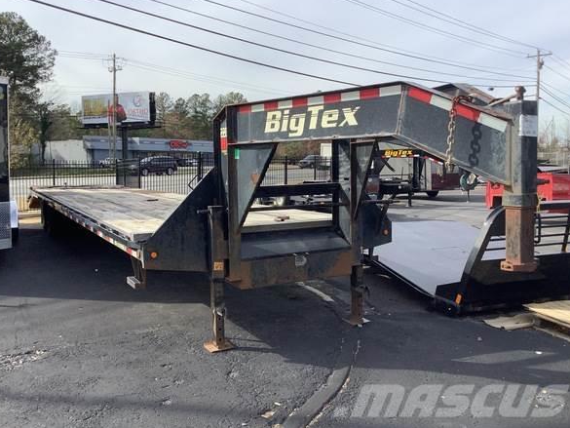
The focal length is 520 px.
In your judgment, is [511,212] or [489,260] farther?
[489,260]

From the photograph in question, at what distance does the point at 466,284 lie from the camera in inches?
229

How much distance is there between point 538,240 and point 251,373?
353 cm

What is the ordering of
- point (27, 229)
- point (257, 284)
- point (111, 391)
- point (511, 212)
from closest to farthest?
point (511, 212)
point (111, 391)
point (257, 284)
point (27, 229)

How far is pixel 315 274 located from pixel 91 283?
3.98 metres

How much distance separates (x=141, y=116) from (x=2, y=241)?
203 ft

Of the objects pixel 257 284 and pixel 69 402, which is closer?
pixel 69 402

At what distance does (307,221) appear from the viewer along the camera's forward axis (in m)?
5.92

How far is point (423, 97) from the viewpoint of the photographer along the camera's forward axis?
3.71 metres

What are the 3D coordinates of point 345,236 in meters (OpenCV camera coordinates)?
(0.65, 0.24, 5.60)

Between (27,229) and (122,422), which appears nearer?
(122,422)

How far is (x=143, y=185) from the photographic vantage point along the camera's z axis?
71.0ft

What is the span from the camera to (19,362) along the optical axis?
15.4 feet

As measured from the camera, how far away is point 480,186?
3164cm

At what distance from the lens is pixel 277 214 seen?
23.2ft

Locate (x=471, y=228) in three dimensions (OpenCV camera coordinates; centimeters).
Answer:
(331, 26, 929)

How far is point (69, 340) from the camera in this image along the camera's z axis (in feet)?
17.3

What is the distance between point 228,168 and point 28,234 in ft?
30.6

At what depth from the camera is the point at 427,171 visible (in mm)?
23068

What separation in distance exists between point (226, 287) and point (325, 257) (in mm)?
2438

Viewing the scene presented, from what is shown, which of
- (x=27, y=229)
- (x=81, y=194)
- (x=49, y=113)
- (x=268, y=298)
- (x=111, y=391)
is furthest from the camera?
(x=49, y=113)

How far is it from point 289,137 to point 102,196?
23.0ft

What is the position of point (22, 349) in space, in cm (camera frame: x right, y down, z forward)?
(-250, 129, 501)
